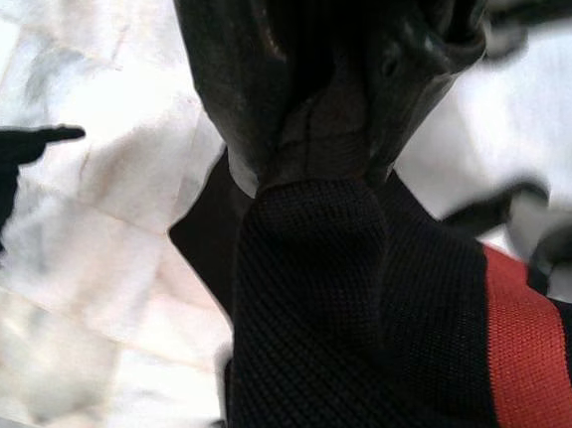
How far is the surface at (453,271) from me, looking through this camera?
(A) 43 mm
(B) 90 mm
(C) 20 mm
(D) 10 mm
(B)
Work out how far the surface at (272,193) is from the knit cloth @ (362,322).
24 mm
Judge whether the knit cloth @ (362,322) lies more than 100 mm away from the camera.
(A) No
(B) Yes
(A)
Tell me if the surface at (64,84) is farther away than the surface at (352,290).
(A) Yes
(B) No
(A)
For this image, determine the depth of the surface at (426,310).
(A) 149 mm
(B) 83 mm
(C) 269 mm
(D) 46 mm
(B)
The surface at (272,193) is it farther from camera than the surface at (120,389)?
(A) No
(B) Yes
(A)
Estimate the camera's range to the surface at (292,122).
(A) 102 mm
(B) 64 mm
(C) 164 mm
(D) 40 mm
(B)
